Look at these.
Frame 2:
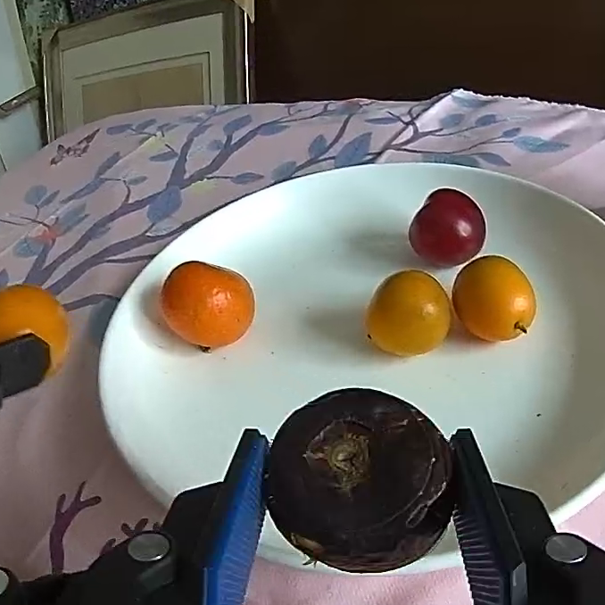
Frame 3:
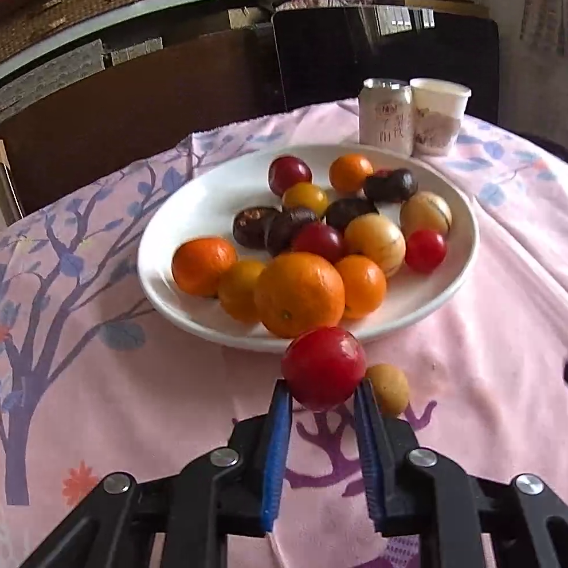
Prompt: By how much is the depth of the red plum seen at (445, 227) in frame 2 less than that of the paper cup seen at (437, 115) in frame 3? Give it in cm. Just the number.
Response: 6.8

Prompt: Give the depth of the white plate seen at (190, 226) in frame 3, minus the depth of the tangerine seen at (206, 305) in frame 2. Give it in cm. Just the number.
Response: 4.2

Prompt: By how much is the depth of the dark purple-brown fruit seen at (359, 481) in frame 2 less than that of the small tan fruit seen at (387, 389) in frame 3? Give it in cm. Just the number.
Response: 6.1

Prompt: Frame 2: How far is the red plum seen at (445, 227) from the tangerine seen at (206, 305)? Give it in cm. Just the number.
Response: 12.3

